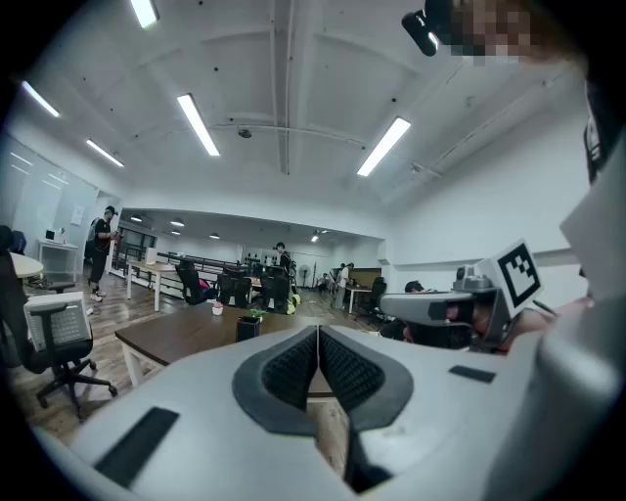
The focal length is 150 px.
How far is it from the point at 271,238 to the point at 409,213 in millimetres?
4105

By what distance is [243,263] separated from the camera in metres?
4.865

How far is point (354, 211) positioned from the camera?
141.73 inches

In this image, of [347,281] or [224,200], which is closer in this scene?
[224,200]

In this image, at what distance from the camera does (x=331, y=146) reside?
2503 millimetres

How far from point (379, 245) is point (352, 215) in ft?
3.664

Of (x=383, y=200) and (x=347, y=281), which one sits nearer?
(x=383, y=200)

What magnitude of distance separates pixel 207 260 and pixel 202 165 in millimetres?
3001

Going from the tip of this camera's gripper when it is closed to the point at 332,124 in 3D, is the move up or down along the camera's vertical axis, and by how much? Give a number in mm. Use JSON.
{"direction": "up", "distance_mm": 2188}

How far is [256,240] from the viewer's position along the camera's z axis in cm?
473.4

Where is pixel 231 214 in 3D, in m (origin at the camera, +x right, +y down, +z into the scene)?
(-2.006, -0.861, 3.161)

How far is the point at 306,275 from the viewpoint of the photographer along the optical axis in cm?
523.9

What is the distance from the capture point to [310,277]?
206.98 inches

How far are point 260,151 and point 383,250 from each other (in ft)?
12.617

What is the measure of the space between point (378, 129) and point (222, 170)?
370.9 centimetres

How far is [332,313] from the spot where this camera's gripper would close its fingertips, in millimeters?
4211

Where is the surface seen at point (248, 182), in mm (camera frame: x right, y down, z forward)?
(-1673, -1715, 3300)

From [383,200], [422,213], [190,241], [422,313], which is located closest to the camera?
[422,313]

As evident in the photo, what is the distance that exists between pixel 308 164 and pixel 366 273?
375.7 centimetres

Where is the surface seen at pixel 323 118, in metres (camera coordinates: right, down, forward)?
(0.119, -2.170, 1.935)

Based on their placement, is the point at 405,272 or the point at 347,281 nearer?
the point at 405,272

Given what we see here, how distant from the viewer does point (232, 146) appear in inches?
105.18

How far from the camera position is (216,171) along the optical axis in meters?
3.181

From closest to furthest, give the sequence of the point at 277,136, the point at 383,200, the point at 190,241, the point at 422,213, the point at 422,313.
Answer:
the point at 422,313 → the point at 277,136 → the point at 422,213 → the point at 383,200 → the point at 190,241

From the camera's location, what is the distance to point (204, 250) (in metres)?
4.351

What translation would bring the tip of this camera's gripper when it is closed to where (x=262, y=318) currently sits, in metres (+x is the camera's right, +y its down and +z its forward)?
(-0.389, 0.430, 0.855)

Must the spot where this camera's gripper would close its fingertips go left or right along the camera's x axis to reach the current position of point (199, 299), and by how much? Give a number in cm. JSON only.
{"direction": "left", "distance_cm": 199.2}
